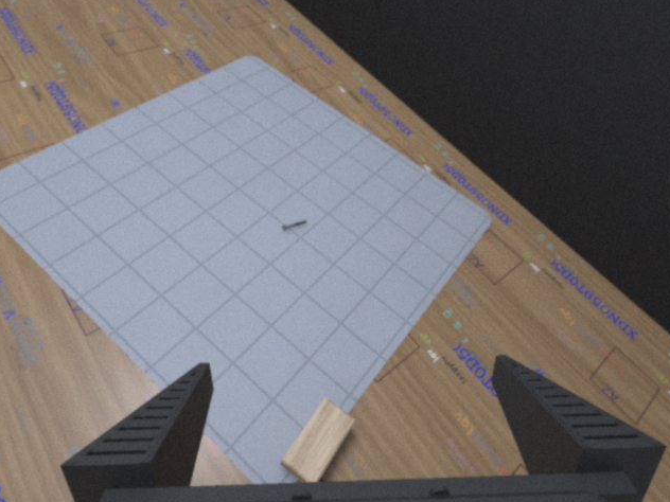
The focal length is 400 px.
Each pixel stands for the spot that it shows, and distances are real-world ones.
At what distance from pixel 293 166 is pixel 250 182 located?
53 millimetres

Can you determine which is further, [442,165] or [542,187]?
[542,187]

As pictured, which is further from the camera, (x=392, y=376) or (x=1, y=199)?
(x=1, y=199)

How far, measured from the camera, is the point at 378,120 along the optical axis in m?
0.52

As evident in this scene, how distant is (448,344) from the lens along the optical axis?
1.188ft

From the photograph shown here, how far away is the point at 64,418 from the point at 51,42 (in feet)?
1.50

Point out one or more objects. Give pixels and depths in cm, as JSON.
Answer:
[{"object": "block", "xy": [318, 442], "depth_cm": 27.7}, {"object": "bolt", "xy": [294, 225], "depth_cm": 39.9}]

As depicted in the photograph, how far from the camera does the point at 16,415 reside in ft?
0.91

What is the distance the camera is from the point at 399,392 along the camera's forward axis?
331mm

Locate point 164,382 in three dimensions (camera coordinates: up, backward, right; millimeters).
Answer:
(-99, -304, -128)

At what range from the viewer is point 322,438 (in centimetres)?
27.9

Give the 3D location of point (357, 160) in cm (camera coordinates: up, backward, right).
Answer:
(10.6, -47.0, 2.7)

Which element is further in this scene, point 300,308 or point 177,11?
point 177,11

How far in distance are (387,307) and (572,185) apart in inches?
19.79

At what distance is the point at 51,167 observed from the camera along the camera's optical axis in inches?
15.43

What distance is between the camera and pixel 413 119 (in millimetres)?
532

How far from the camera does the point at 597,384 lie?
1.198ft

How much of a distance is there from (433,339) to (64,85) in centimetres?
48.7
